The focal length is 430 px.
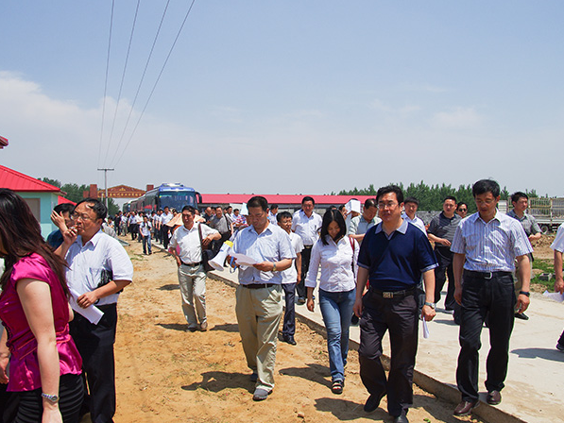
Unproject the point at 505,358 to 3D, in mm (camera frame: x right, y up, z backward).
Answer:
(2053, -1348, -3925)

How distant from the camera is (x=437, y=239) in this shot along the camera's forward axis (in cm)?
725

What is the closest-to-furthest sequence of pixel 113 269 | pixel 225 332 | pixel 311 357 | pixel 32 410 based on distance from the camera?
pixel 32 410, pixel 113 269, pixel 311 357, pixel 225 332

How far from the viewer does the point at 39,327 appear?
2037 millimetres

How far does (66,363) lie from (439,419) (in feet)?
10.9

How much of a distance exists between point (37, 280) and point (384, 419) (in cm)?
328

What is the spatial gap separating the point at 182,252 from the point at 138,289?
4978 mm

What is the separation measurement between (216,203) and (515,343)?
38471 millimetres

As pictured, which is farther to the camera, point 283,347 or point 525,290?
point 283,347

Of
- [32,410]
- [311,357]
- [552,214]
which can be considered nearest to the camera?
[32,410]

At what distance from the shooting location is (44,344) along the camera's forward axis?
2.05 m

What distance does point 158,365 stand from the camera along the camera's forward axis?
5559 mm

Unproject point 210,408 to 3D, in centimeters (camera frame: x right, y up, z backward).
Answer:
(-72, -198, -429)

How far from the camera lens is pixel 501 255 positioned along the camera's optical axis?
3.97 metres

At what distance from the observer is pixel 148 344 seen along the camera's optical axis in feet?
21.5

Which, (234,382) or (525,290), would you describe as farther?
(234,382)

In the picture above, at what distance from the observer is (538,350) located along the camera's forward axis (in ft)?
17.6

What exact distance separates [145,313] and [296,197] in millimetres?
41632

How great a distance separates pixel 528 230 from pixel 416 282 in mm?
4486

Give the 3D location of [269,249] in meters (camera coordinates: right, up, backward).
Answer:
(-0.13, -0.42, -4.69)

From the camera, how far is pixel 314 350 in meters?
6.10

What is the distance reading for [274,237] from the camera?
477 centimetres

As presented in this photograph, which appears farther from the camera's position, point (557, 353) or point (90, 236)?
point (557, 353)
